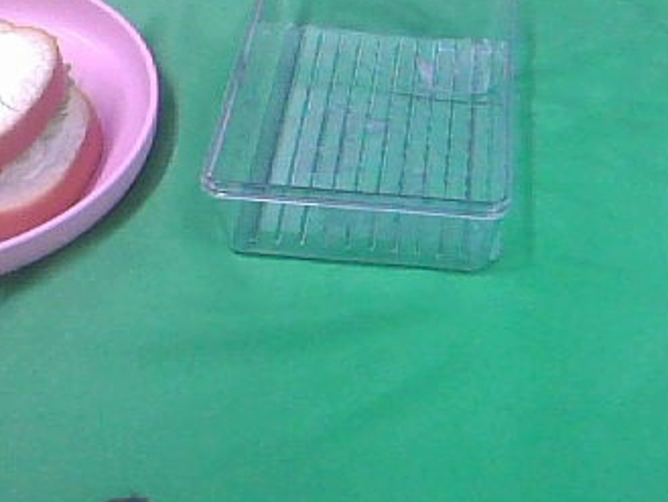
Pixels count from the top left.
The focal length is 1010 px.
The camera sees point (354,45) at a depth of 22.4 in.
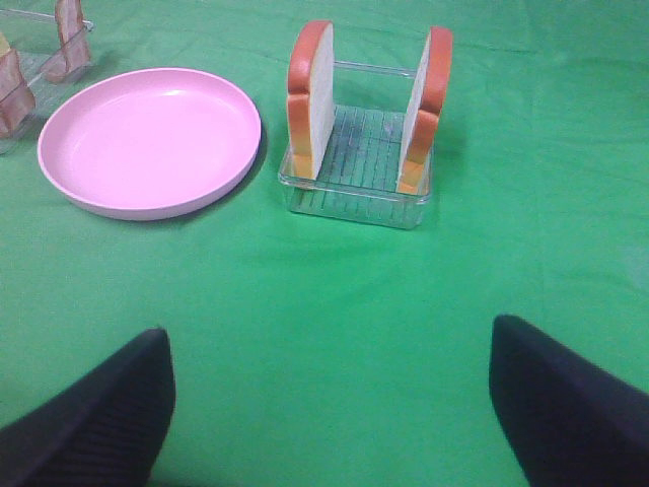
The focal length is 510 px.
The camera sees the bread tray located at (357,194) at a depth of 17.0 in.
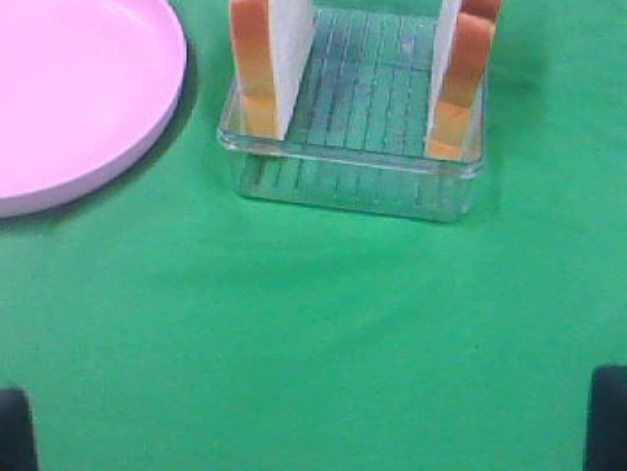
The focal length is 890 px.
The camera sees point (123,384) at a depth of 15.8 in.
